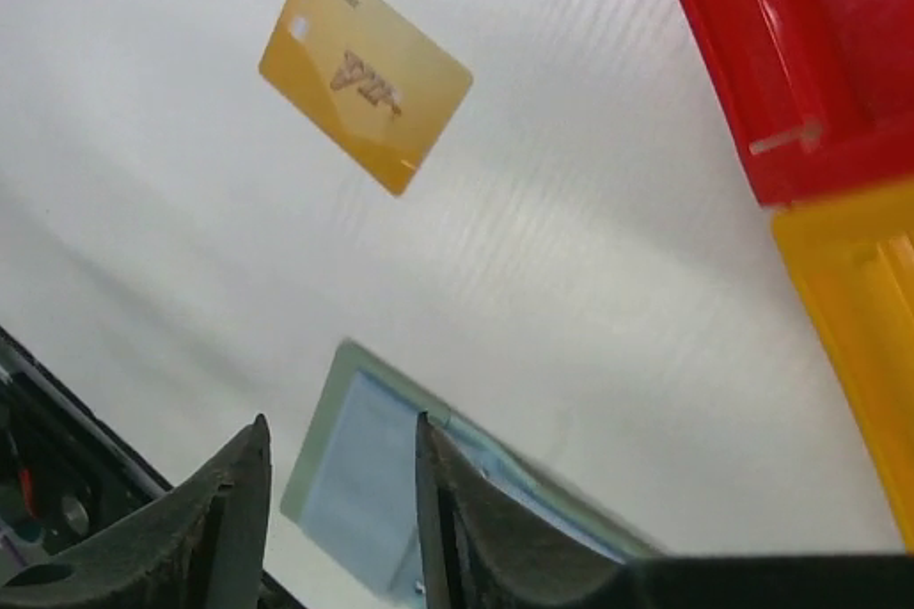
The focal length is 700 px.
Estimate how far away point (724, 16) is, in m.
0.16
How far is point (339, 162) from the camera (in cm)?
28.1
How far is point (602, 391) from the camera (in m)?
0.25
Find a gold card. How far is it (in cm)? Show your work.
Location: (348, 59)
Edge pixels: (313, 122), (400, 16)
Span in pixels = √((400 − 313)² + (122 − 16)²) = 137 px
Physical span ≈ 5.4 cm
Distance from the camera = focal length × physical span ÷ span in pixels = 700 × 5.4 ÷ 137 = 27.6 cm
